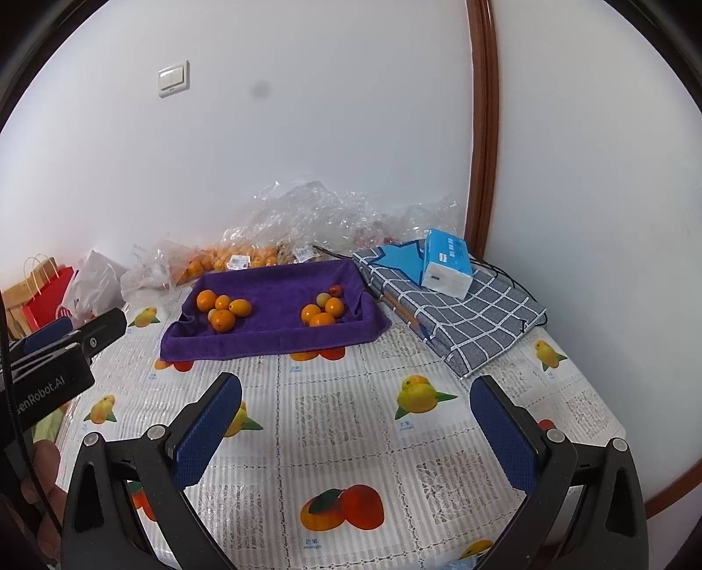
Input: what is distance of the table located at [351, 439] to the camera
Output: Estimated at 28.0 cm.
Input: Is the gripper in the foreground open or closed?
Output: The gripper is open.
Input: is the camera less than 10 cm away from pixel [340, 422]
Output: No.
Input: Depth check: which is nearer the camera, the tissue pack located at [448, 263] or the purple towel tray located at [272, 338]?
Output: The purple towel tray is closer to the camera.
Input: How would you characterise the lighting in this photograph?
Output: Fairly bright and even
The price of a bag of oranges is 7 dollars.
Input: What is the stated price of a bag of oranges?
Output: 7 dollars
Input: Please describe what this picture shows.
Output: The picture shows a gripper facing a table with a fruit-patterned covering, on which there are fruits on a purple cloth, a checked cloth item, a blue and white box and several bags against a white wall.
